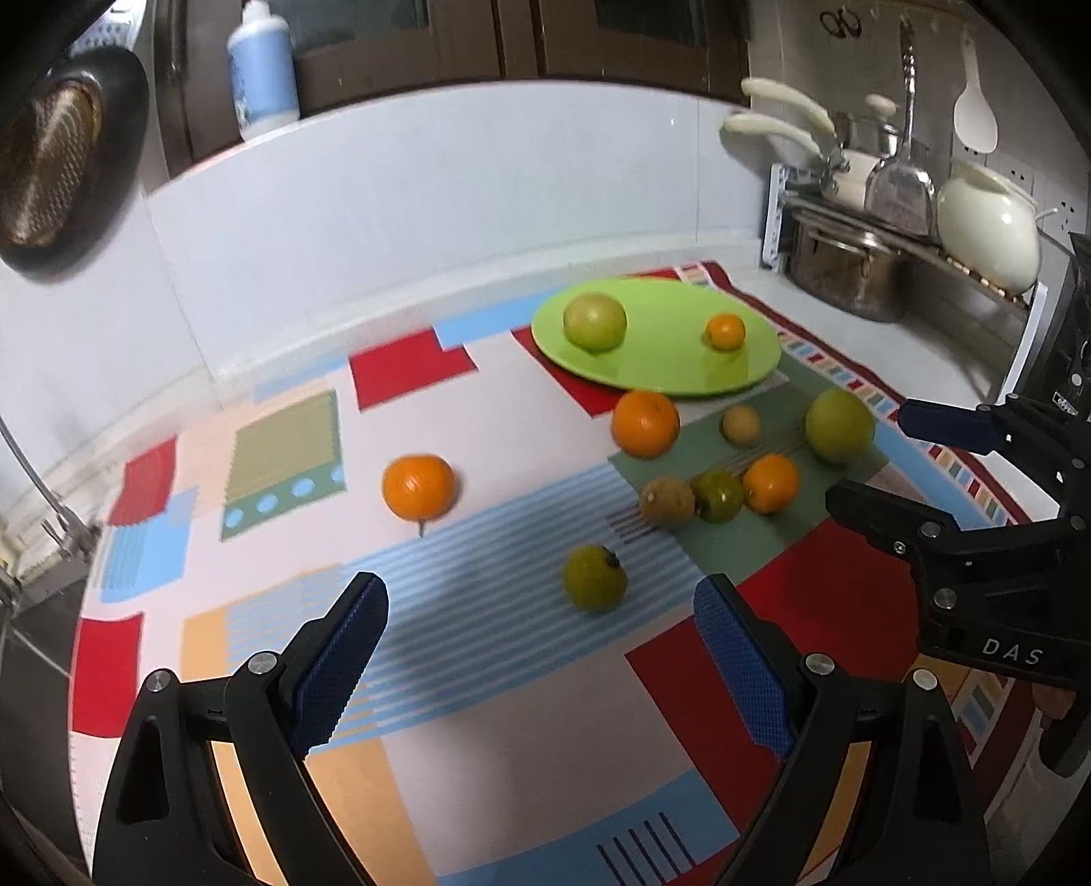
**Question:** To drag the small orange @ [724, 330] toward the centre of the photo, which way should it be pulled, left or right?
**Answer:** left

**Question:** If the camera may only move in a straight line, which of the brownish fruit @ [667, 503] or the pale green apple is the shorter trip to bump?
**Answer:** the brownish fruit

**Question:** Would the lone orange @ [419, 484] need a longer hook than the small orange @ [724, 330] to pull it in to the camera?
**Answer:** no

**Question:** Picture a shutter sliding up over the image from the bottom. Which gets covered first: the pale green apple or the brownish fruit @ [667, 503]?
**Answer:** the brownish fruit

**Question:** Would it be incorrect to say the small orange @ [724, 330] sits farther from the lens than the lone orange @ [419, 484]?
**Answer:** no

